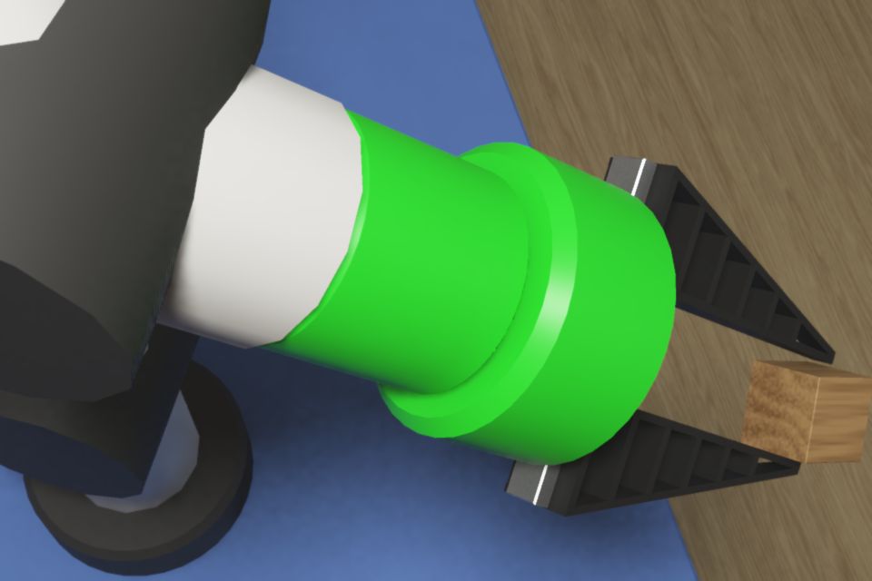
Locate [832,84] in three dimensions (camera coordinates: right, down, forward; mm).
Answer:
(450, -233, 1743)

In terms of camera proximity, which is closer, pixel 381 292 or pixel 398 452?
pixel 381 292

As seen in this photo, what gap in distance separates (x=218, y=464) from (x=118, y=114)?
1.548 feet

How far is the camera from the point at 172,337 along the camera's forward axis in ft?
2.116

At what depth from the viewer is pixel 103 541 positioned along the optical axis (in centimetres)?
74.2

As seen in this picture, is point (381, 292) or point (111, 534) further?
point (111, 534)

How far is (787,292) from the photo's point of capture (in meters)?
1.629

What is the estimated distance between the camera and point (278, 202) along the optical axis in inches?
13.43

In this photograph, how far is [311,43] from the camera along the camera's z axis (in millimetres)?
910

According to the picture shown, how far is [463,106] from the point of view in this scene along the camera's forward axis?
0.890 meters

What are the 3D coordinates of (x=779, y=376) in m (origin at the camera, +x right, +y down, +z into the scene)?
(0.113, 0.028, 0.504)

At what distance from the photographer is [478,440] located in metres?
0.408

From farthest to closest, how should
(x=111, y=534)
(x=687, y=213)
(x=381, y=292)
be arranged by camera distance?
(x=111, y=534) → (x=687, y=213) → (x=381, y=292)

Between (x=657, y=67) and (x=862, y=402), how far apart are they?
1287 mm

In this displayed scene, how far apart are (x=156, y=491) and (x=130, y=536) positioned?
28 millimetres

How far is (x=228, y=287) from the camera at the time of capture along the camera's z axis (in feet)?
1.129

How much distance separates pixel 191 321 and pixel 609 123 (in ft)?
4.603
